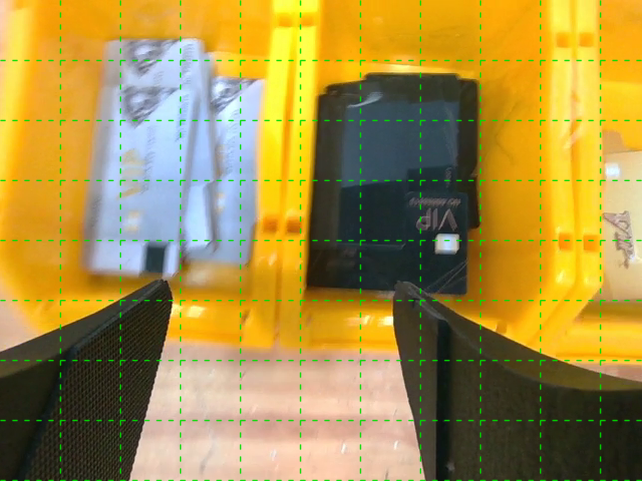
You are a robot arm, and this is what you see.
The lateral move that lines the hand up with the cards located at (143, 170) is 7.9 centimetres to the left.
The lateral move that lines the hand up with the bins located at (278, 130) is 0.3 centimetres to the left.
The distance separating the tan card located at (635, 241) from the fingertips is 22.6 centimetres.
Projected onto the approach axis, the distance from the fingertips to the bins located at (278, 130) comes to 6.6 centimetres.
